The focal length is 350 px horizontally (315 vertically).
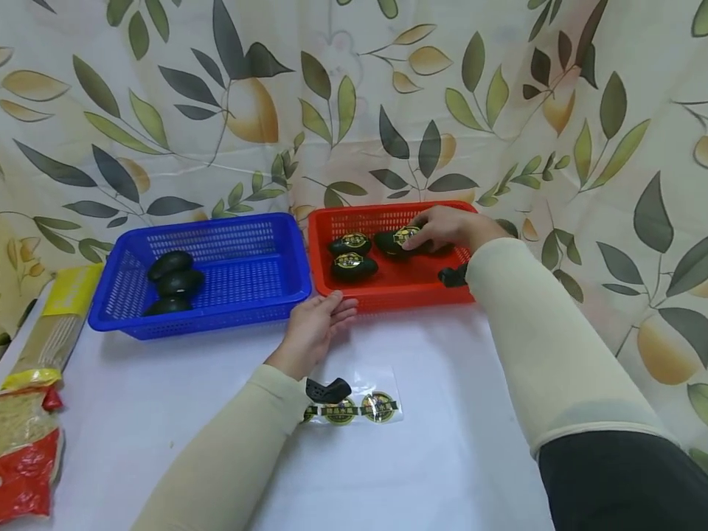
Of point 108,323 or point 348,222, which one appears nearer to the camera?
point 108,323

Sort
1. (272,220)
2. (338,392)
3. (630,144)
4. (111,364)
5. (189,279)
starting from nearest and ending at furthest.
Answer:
(338,392) → (630,144) → (111,364) → (189,279) → (272,220)

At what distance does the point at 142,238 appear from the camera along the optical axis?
26.72 inches

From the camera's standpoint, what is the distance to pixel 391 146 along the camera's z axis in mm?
653

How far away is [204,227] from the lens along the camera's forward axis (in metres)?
0.711

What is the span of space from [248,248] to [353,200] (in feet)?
0.816

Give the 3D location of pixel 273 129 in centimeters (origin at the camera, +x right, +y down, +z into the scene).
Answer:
(-13.8, -25.9, 59.6)

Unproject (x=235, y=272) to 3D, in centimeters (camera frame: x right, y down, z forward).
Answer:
(-24.8, 1.7, 72.4)

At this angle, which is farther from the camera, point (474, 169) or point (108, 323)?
point (474, 169)

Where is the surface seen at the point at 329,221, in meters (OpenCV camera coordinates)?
(-0.052, -0.103, 0.745)

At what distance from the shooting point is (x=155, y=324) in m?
0.528

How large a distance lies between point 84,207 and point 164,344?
31.3 cm

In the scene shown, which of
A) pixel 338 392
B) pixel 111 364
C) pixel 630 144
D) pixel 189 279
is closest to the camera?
pixel 338 392

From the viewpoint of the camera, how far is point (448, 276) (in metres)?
0.531

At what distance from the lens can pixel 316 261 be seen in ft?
2.055

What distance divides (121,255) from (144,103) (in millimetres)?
299

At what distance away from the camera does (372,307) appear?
0.680m

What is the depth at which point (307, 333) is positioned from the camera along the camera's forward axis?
472mm

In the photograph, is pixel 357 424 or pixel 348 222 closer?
pixel 357 424

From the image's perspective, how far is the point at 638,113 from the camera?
0.484 m

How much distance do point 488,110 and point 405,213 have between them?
0.828 ft

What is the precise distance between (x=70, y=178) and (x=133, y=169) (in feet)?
0.330

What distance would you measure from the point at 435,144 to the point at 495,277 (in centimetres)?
35.3
